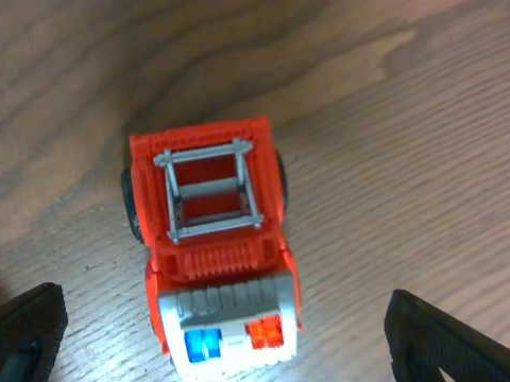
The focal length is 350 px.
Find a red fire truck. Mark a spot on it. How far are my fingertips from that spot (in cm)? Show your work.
Where the fingertips would meet: pixel (219, 316), depth ≈ 9.5 cm
Red fire truck: pixel (213, 265), depth ≈ 10.1 cm
Ahead = object depth - fingertip depth = 10.1 - 9.5 = 0.6 cm
Right of the fingertips ≈ -0.2 cm
Down from the fingertips ≈ -1.3 cm
Straight-line distance = √(ahead² + right² + down²) = √(0.6² + (-0.2)² + (-1.3)²) = 1.4 cm
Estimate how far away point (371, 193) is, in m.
0.169
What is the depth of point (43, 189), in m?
0.156
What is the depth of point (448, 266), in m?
0.175
